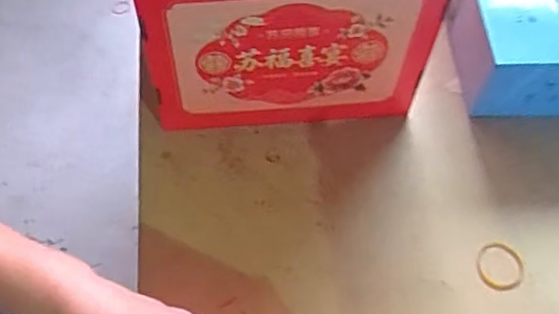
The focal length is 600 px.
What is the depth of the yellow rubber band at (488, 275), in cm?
70.8
